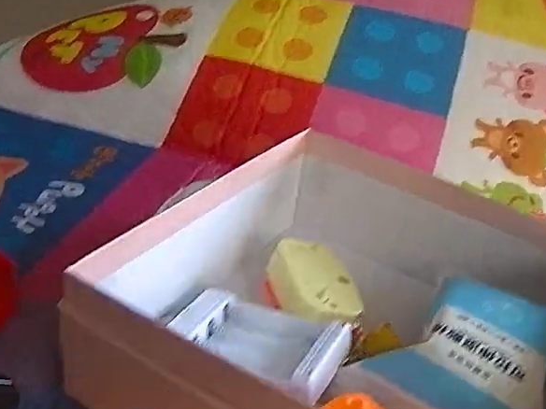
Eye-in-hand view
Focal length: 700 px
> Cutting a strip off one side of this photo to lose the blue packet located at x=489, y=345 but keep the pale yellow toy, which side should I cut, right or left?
right
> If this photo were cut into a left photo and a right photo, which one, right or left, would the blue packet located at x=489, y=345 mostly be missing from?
left
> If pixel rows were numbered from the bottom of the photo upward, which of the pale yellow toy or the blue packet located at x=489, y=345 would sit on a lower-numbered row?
the blue packet
